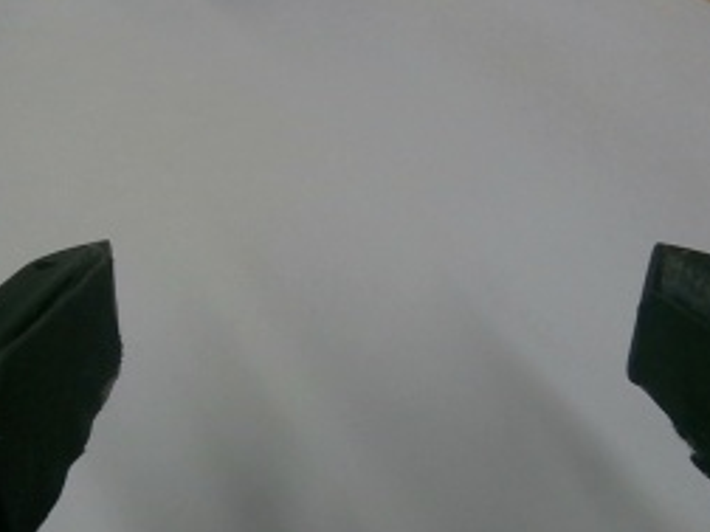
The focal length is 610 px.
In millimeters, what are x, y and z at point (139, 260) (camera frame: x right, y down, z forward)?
(-75, -2, 208)

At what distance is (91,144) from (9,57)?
0.243 feet

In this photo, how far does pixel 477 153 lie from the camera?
0.259m

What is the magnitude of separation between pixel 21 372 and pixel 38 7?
0.292 m

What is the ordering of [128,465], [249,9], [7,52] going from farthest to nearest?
[249,9]
[7,52]
[128,465]

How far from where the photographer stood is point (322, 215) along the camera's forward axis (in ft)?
0.753

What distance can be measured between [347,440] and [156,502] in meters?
0.055

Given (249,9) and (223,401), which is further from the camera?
(249,9)

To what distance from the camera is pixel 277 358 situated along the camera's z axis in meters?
0.192

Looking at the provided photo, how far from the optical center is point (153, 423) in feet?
0.575

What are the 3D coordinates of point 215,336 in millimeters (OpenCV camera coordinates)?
(-45, 22, 194)

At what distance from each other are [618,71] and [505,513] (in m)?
0.228

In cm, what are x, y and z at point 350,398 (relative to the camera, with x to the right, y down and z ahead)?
(-0.2, 4.0, 18.7)

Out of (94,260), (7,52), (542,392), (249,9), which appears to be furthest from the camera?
(249,9)

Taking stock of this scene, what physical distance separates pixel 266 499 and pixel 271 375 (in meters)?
0.037

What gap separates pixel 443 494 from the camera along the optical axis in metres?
0.174

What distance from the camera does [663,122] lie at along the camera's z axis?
0.285 m

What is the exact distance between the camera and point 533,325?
0.691ft

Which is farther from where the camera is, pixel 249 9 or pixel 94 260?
pixel 249 9

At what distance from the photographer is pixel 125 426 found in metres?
0.174

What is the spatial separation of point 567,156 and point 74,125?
0.678 feet

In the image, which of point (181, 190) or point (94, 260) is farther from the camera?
point (181, 190)

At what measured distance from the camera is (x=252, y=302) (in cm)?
20.3
